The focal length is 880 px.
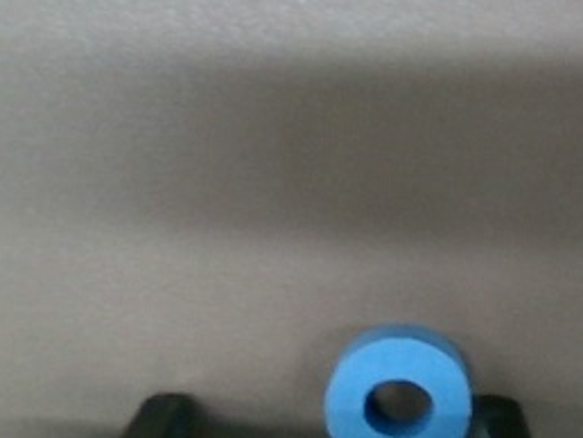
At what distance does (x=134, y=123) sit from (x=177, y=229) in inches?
0.77

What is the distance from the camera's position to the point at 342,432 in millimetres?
152

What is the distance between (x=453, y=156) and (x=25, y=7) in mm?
76

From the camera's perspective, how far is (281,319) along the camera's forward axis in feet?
0.511

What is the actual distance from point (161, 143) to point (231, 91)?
0.049 feet

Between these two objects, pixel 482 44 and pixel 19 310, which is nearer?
pixel 482 44

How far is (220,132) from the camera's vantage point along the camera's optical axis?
0.150m

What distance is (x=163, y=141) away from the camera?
0.151 m

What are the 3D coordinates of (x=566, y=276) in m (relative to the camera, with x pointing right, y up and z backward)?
(0.047, -0.010, -0.148)

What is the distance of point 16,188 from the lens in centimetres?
15.7

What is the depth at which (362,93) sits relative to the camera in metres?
0.145

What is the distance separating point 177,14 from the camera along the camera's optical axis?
0.146 metres

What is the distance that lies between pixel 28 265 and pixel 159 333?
0.084ft

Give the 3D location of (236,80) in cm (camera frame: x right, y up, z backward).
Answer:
(-0.9, 2.4, -14.7)

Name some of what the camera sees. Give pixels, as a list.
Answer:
- small blue foam ring (398, 405)

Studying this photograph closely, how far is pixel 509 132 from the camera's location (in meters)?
0.144
